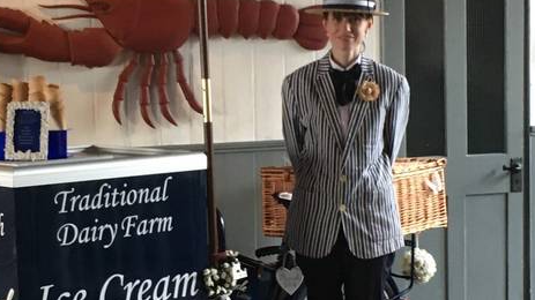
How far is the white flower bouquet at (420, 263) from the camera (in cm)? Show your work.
Endpoints: (398, 265), (436, 265)
Physical size ≈ 15.7 cm
Size in pixels = 436 − 398 = 38 px
Focal length ≈ 1050 px
Distance = focal length × physical size ÷ size in pixels = 1050 × 15.7 ÷ 38 = 433.8 cm
